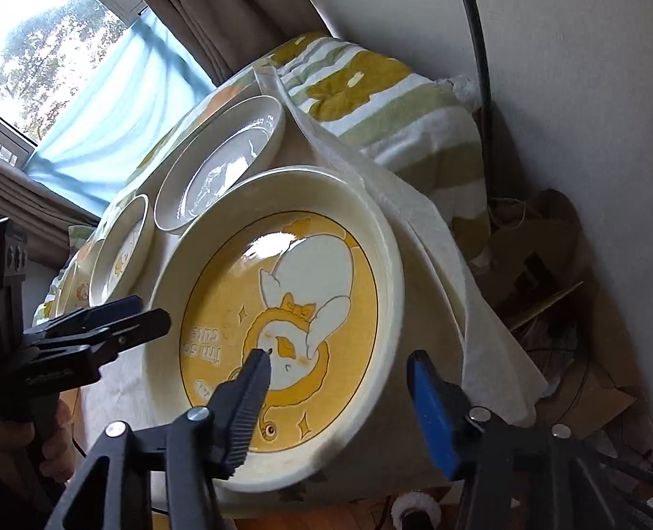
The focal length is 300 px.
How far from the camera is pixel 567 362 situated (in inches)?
22.08

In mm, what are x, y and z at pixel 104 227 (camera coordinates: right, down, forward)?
(-999, -184, 1036)

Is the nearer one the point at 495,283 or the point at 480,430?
the point at 480,430

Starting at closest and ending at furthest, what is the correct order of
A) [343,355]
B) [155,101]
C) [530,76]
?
[343,355], [530,76], [155,101]

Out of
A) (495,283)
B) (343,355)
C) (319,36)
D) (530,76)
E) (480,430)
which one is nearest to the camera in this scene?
(480,430)

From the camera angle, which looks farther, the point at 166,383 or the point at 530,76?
the point at 530,76

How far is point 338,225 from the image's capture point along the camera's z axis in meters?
0.176

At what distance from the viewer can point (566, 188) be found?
1.463 feet

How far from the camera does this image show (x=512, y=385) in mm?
96

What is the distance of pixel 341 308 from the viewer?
154 millimetres

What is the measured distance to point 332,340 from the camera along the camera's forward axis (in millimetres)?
149

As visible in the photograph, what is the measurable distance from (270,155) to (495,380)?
223mm

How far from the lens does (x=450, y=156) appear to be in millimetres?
456

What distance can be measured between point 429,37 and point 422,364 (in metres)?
0.786

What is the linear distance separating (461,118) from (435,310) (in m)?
0.455

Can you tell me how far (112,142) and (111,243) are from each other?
4.364 ft

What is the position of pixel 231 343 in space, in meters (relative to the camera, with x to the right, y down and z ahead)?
(-0.062, 0.051, 0.181)

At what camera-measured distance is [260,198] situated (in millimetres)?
203

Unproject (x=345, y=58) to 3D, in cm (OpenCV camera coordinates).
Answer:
(4.6, -57.8, 66.9)

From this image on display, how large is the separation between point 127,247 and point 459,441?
0.462 meters

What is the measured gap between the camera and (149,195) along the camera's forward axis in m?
0.372

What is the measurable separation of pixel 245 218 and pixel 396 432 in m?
0.175

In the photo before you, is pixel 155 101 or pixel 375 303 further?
pixel 155 101
